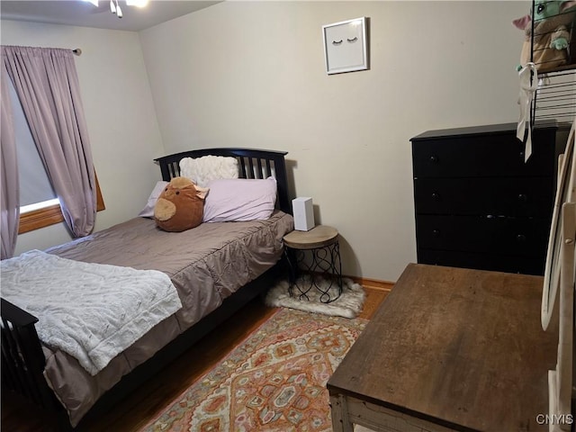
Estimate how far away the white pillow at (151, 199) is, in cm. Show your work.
Opposite edges: (165, 181), (145, 217)
Physical size ≈ 36.7 cm
Size in the image = sqrt((165 - 145)^2 + (217 - 181)^2) = 41 px
Focal length ≈ 370 px
Distance from the camera = focal length * physical size / size in the image = 370 * 36.7 / 41 = 331.2 cm
